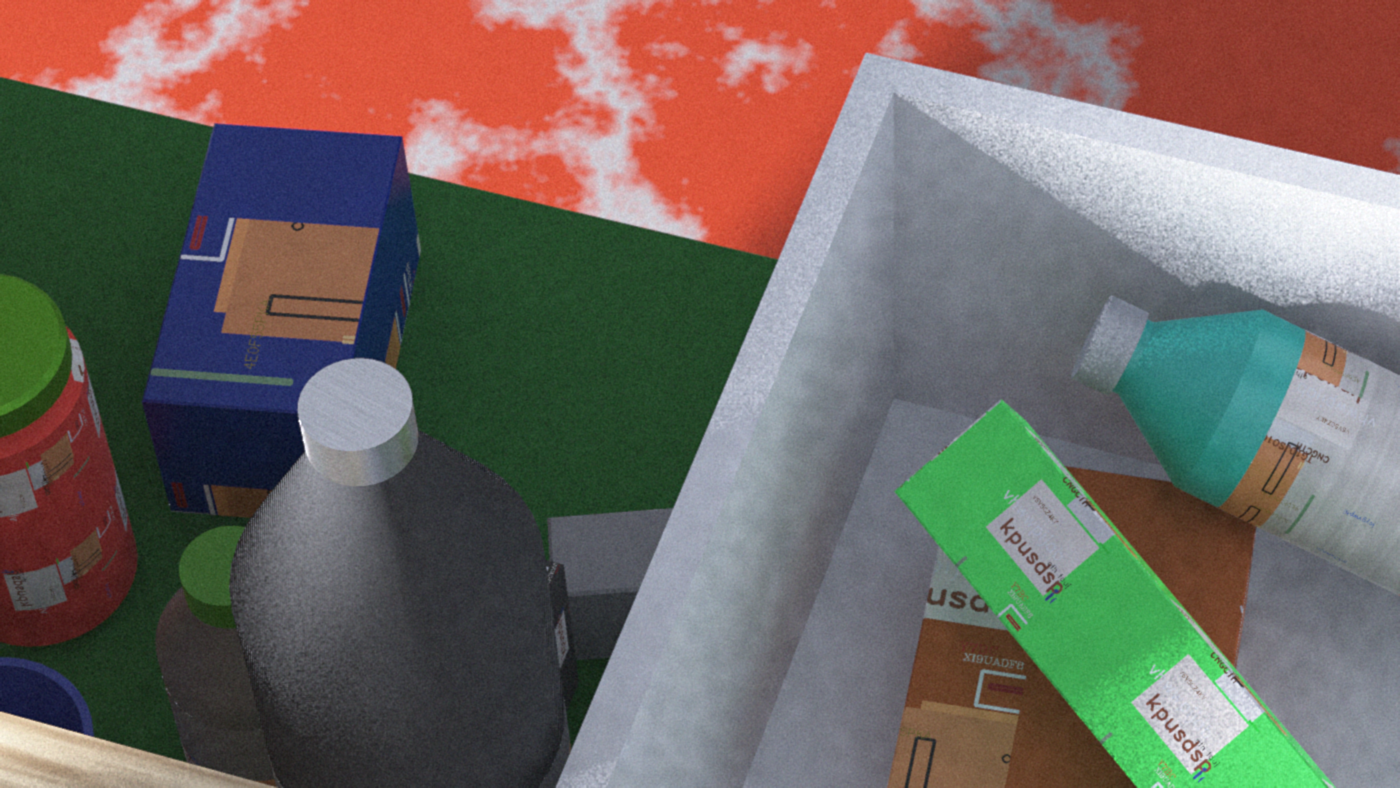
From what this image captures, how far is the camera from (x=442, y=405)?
54.60 inches

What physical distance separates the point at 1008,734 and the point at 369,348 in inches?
10.97

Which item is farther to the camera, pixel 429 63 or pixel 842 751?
pixel 429 63

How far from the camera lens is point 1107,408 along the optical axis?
1.338 m

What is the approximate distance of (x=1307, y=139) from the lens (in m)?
2.317

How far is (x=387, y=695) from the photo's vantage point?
3.398 ft

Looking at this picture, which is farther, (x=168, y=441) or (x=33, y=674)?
(x=168, y=441)

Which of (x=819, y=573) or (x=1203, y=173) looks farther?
(x=819, y=573)

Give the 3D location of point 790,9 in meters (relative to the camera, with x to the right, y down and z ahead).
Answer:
(0.057, -0.241, 2.398)

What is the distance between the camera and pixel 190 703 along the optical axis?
3.983ft

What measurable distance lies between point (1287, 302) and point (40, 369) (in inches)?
16.01

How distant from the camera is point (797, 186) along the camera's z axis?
91.02 inches

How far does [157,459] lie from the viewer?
1.337 m

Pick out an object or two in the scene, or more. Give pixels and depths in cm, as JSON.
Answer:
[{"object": "box", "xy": [274, 302], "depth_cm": 133.2}]

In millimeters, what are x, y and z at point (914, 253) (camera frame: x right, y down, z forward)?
(73, -48, 1306)

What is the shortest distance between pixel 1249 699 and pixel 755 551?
0.535 ft

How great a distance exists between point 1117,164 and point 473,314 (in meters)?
0.285

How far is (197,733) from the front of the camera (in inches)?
48.39
